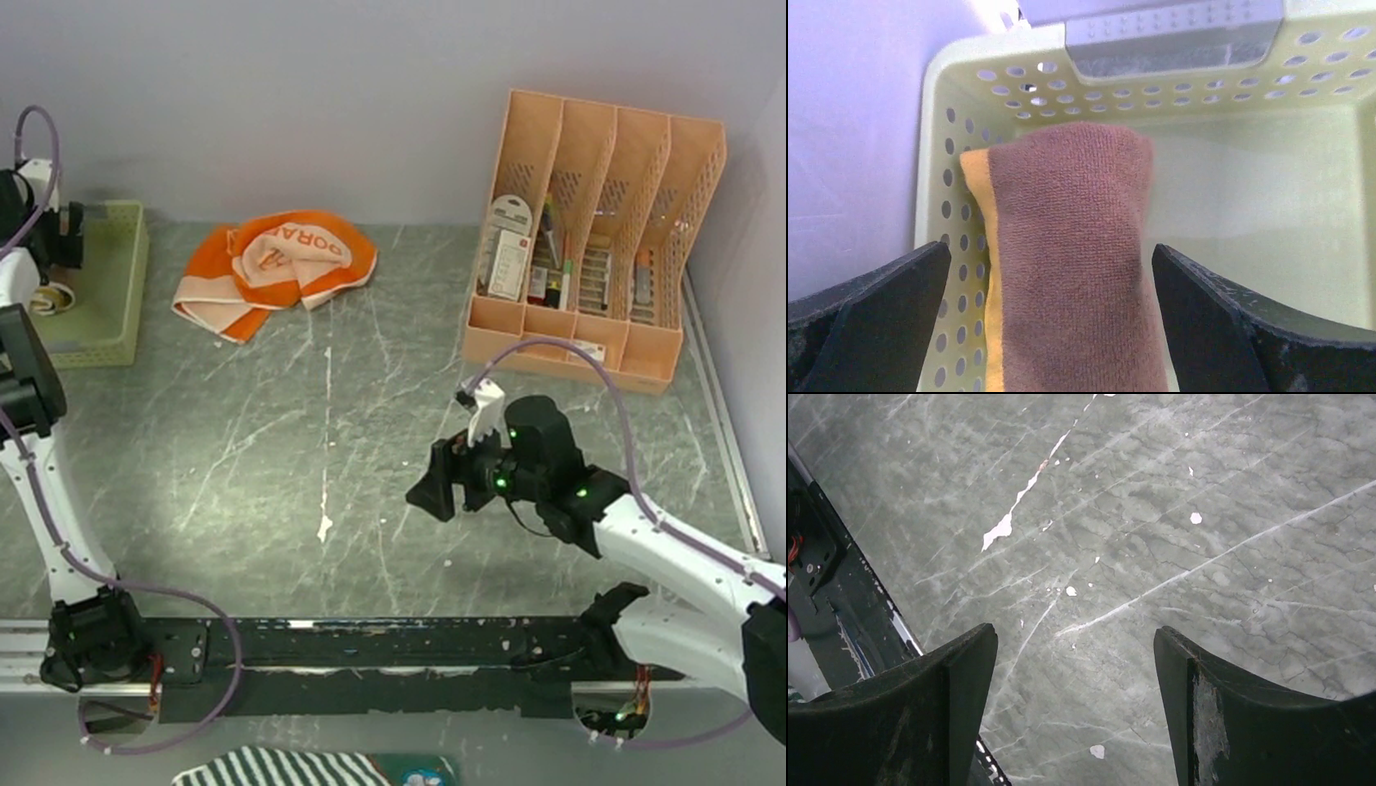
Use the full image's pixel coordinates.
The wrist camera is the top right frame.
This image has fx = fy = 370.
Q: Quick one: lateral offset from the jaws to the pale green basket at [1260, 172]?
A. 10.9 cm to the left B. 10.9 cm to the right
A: B
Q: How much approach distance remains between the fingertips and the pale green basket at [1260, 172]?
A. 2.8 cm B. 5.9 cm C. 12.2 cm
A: B
